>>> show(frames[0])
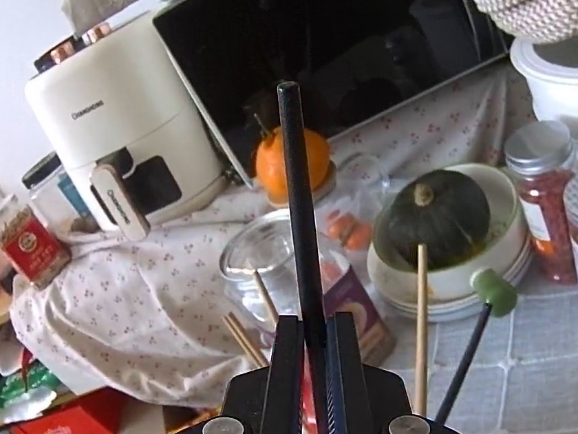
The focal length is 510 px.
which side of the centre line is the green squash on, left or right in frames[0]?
right
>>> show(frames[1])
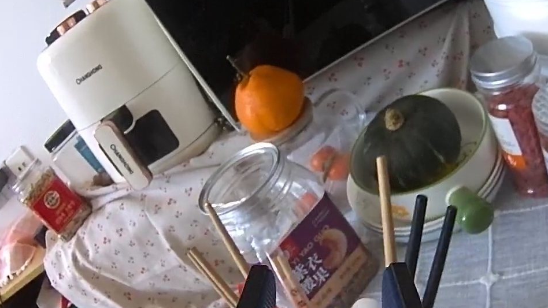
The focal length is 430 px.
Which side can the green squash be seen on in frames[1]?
right
